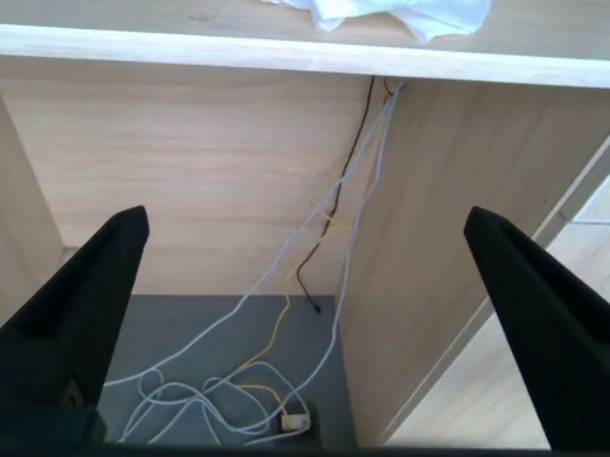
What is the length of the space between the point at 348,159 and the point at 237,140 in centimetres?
24.6

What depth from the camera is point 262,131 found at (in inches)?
34.40

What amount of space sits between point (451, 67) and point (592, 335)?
0.180 meters

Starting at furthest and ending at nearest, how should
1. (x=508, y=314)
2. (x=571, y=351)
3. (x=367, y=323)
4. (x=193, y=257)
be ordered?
1. (x=193, y=257)
2. (x=367, y=323)
3. (x=508, y=314)
4. (x=571, y=351)

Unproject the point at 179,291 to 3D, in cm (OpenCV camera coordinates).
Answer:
(-36.8, 19.0, 123.0)

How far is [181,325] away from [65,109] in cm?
64.4

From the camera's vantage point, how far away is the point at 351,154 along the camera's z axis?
3.039ft

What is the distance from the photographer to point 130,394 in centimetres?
104.2

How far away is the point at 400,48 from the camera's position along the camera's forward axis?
0.739ft

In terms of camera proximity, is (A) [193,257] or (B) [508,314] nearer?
(B) [508,314]

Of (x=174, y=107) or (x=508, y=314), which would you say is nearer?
(x=508, y=314)

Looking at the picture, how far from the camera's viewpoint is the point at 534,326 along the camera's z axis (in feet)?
0.331

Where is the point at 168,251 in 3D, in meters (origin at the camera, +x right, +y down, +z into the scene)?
(-0.360, 0.065, 1.103)

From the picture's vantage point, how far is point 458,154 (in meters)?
0.612

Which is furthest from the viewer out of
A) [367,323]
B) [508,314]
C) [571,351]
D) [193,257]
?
[193,257]

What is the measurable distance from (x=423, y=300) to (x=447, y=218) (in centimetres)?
14.9

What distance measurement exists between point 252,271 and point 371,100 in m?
0.580

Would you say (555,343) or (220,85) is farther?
(220,85)

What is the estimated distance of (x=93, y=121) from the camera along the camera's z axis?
82.0cm

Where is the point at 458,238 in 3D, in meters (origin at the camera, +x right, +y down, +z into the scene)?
(0.215, 0.015, 0.608)

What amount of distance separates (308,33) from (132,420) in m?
1.063

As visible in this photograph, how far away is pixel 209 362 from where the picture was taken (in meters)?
1.116

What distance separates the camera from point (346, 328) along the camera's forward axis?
1145 millimetres
